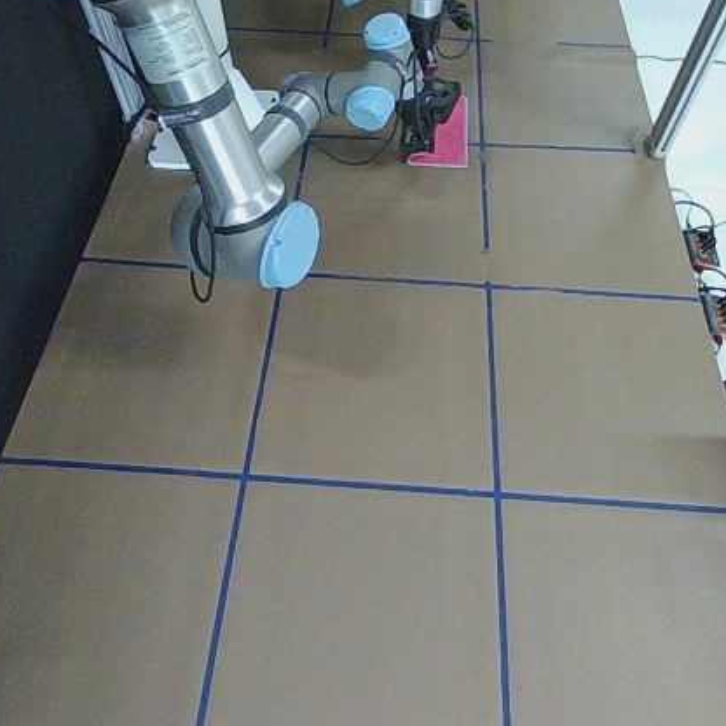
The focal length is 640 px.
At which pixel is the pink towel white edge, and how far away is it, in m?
(451, 150), 1.435 m
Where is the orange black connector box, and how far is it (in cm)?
(700, 241), 138.1 cm
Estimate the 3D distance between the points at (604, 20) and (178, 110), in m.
1.465
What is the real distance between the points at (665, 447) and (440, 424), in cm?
36.8
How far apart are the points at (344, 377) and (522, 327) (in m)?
0.341
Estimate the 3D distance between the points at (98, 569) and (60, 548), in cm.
7.1
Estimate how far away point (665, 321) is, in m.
1.193
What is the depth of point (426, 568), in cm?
94.7
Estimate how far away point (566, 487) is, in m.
1.016
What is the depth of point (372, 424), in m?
1.075
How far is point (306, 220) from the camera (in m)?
0.853
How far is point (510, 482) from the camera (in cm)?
102.0
